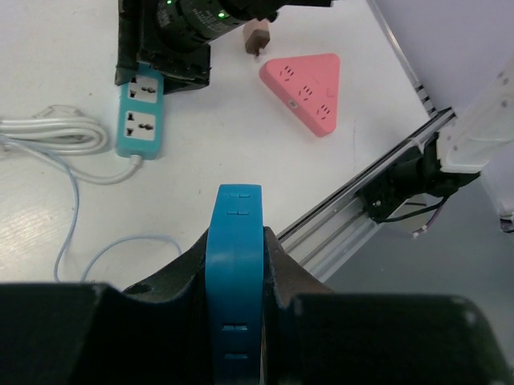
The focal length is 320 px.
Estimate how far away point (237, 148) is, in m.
0.460
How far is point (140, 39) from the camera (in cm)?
31.1
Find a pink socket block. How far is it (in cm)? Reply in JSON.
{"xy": [303, 82], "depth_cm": 49.4}
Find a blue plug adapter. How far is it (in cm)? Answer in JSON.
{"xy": [140, 122], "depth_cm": 37.4}
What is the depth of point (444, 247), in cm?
62.2
